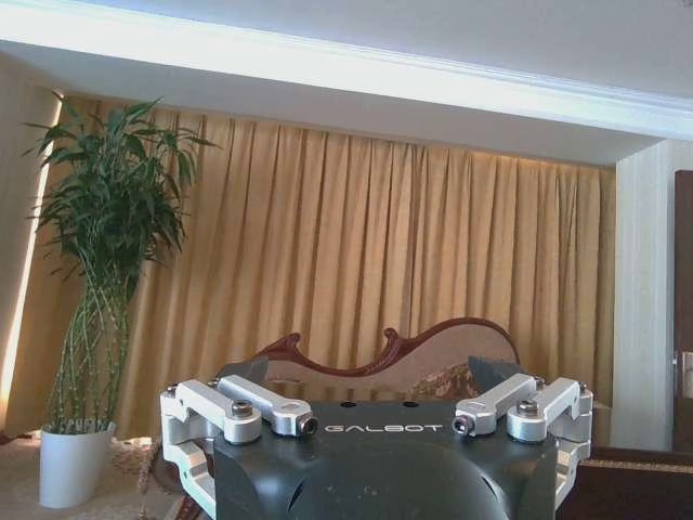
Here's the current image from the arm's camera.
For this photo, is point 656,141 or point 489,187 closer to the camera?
Point 656,141
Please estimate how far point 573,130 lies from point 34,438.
Approximately 4.0 m
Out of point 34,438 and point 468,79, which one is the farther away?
Point 34,438
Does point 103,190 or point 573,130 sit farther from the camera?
Point 573,130
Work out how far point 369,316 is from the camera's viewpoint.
Approximately 3.0 m
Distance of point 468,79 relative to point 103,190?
Approximately 2.1 m
